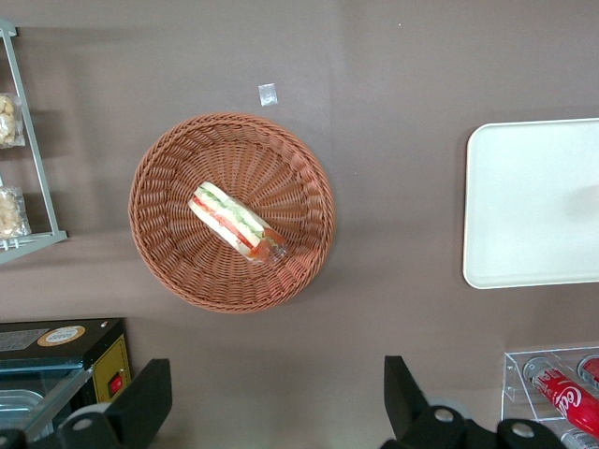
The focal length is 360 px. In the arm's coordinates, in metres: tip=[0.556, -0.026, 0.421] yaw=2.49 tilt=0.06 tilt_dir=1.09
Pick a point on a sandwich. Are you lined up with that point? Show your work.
Sandwich: pixel (236, 224)
Spot straight below the gripper: (290, 206)
Error right in the picture ≈ -0.069 m
Error up in the picture ≈ -0.010 m
Picture right, in the arm's axes = (cos(yaw), sin(yaw)) = (cos(2.49), sin(2.49)) = (-0.795, 0.606)
Picture up, in the arm's axes = (-sin(yaw), cos(yaw)) = (-0.606, -0.795)
Move = error right * picture right + error up * picture up = -0.069 * (-0.795, 0.606) + (-0.010) * (-0.606, -0.795) = (0.061, -0.034) m
Target = tip + move = (0.556, -0.026) + (0.061, -0.034) = (0.617, -0.060) m
Distance to move = sqrt(0.061^2 + (-0.034)^2) = 0.070 m
Lined up (within 0.02 m)? 0.070 >= 0.02, so no
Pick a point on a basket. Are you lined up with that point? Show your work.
Basket: pixel (169, 253)
Spot straight below the gripper: (290, 206)
Error right in the picture ≈ -0.188 m
Error up in the picture ≈ -0.072 m
Picture right, in the arm's axes = (cos(yaw), sin(yaw)) = (cos(2.49), sin(2.49)) = (-0.795, 0.606)
Picture up, in the arm's axes = (-sin(yaw), cos(yaw)) = (-0.606, -0.795)
Move = error right * picture right + error up * picture up = -0.188 * (-0.795, 0.606) + (-0.072) * (-0.606, -0.795) = (0.193, -0.057) m
Target = tip + move = (0.556, -0.026) + (0.193, -0.057) = (0.749, -0.083) m
Distance to move = sqrt(0.193^2 + (-0.057)^2) = 0.201 m
Lined up (within 0.02 m)? 0.201 >= 0.02, so no
